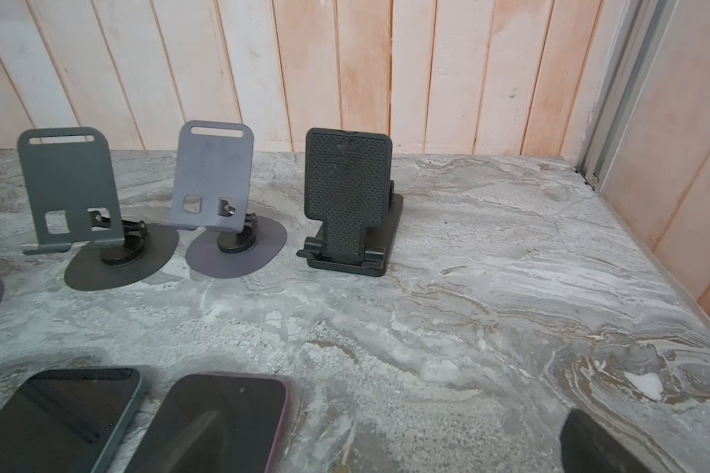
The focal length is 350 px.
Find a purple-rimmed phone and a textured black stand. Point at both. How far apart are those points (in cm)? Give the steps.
Purple-rimmed phone: pixel (240, 412), depth ≈ 19.9 cm
Textured black stand: pixel (349, 183), depth ≈ 27.7 cm
Offset in the image plane ≈ 14.2 cm
Depth offset = 27.7 - 19.9 = 7.8 cm
Total distance = √(offset in the image plane² + depth offset²) = √(14.2² + 7.8²) = 16.2 cm
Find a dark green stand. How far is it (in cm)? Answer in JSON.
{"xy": [68, 183], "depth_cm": 25.5}
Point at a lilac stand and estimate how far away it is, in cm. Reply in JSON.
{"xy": [214, 173], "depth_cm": 27.4}
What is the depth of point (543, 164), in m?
0.46
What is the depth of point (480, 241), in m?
0.34
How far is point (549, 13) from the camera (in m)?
0.39
